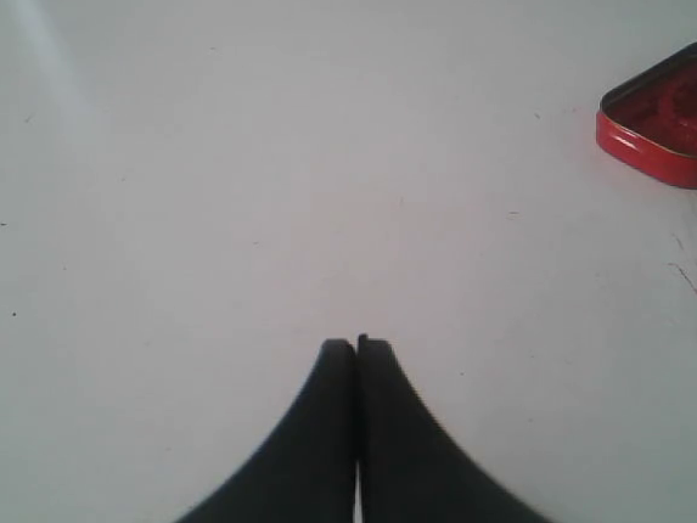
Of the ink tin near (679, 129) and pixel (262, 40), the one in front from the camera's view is the ink tin near (679, 129).
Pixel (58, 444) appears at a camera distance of 0.253 m.
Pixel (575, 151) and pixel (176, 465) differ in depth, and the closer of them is pixel (176, 465).
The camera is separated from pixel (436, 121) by 0.398 m.
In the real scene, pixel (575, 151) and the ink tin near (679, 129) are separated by 0.058 m, point to point.
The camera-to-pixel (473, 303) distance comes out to 0.289 m.
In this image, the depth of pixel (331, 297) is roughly 0.297 m.
